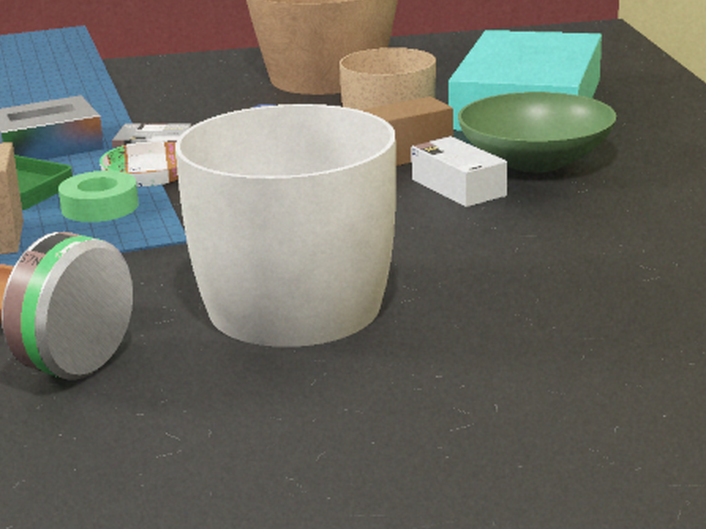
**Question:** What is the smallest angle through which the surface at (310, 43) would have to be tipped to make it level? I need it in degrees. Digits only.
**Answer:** 77

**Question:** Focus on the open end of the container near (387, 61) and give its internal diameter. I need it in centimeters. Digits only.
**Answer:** 8.3

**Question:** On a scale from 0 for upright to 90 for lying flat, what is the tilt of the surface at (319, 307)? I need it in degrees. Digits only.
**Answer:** 11

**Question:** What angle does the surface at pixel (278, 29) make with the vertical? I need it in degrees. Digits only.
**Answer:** 12

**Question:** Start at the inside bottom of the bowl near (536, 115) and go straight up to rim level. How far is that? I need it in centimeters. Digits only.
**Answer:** 3.5

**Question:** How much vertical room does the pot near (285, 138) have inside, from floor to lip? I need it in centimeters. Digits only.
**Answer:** 11.3

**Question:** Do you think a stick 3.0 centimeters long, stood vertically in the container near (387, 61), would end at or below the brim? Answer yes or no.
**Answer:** yes

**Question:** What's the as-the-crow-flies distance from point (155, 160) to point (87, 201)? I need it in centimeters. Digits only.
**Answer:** 13.1

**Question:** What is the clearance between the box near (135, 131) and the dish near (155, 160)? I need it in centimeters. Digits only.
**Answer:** 1.8

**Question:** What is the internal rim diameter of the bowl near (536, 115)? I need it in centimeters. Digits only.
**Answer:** 11.9

